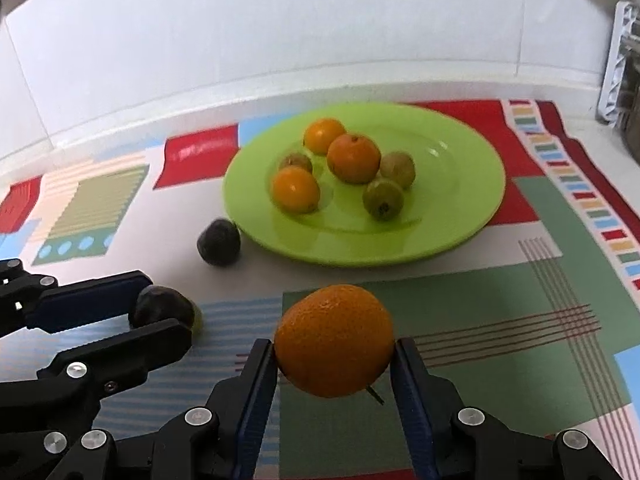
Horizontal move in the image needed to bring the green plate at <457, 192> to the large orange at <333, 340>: left.
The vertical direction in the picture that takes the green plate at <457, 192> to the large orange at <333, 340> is down.
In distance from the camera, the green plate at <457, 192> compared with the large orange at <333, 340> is farther.
